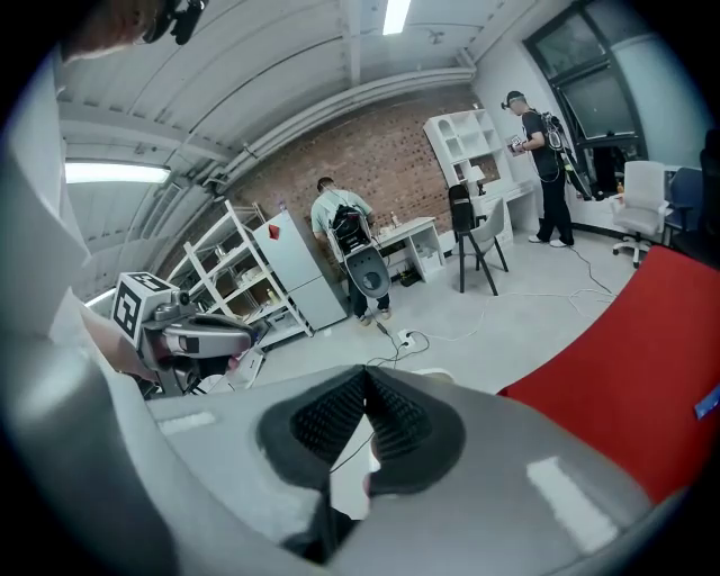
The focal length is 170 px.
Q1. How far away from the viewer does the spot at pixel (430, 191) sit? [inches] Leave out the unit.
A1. 86.3

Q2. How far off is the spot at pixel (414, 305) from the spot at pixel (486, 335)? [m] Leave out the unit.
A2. 0.842

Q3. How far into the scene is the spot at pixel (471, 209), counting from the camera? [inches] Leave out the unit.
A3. 72.0

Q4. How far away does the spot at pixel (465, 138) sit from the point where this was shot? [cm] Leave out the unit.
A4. 170.1

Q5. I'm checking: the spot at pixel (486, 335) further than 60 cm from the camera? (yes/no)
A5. yes

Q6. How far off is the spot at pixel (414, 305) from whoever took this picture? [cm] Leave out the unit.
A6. 180.6

